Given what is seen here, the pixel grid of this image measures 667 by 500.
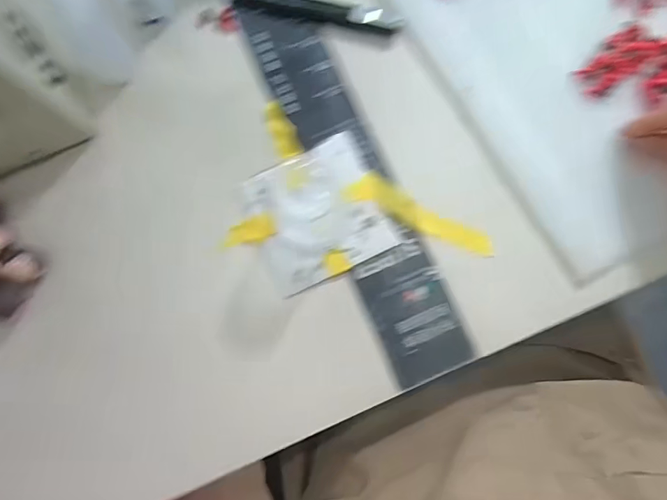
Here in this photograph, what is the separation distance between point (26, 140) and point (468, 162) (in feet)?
1.003

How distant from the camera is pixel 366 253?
0.300 m

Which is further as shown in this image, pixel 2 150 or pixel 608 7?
pixel 608 7

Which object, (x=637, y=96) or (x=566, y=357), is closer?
(x=637, y=96)

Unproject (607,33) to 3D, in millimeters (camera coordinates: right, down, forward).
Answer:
(199, -157, 307)

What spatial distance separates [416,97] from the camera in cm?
31.8

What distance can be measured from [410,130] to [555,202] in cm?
11.5

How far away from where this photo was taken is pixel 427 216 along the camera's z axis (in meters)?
0.303

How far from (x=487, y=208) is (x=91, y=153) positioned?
0.298 m

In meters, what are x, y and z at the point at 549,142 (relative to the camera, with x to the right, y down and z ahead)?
(0.154, -0.076, 0.302)

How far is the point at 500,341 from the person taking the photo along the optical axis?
0.942 feet

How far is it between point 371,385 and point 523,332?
109 millimetres

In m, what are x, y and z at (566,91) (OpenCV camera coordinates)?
(0.167, -0.114, 0.304)

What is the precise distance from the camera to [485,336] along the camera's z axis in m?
0.288

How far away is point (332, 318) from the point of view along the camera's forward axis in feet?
0.979

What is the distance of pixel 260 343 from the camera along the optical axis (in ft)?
0.988

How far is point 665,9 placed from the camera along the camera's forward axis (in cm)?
30.8

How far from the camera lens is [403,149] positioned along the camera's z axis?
0.313 meters

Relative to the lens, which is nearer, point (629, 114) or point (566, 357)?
point (629, 114)

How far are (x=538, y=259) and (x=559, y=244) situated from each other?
1.8cm

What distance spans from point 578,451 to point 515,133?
0.686ft
